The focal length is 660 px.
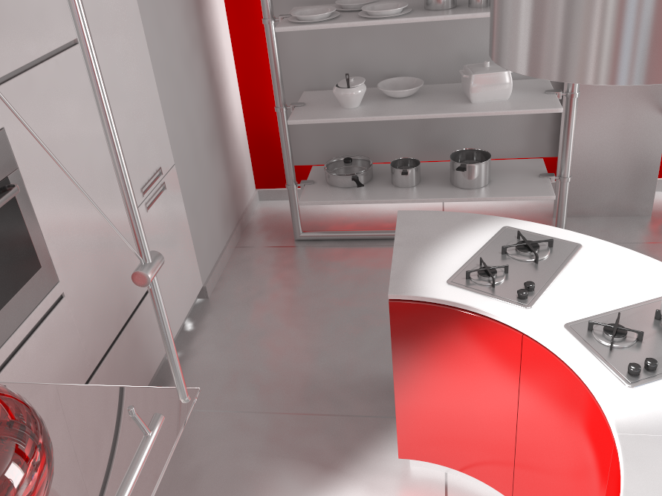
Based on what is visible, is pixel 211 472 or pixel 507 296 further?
pixel 211 472

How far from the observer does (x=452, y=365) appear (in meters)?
2.27

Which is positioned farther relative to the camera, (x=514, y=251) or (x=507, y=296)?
(x=514, y=251)

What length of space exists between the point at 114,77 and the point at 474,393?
1961 mm

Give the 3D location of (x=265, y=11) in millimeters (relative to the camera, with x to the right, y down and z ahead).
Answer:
(-361, -1306, 3628)

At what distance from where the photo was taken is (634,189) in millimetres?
4147

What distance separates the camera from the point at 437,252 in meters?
2.40

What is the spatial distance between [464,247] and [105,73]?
5.39 feet

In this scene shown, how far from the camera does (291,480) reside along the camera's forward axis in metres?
2.68

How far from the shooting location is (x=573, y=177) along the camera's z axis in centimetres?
416

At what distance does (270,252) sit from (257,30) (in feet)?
4.83

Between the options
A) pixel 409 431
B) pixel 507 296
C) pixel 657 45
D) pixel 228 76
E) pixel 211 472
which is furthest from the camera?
pixel 228 76

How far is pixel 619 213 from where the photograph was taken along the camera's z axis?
13.9ft

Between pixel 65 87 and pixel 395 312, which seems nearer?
pixel 395 312

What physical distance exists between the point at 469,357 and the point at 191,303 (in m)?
1.91

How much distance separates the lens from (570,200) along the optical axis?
4.24 m

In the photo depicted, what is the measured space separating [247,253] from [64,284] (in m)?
1.92

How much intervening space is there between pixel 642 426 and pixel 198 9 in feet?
10.6

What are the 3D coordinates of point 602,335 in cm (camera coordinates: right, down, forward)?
(78, 25, 190)

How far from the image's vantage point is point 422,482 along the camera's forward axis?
261cm

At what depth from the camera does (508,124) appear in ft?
13.5

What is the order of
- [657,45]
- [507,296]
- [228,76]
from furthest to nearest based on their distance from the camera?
[228,76] > [507,296] > [657,45]

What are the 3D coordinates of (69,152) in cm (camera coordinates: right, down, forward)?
(-99, -36, 247)
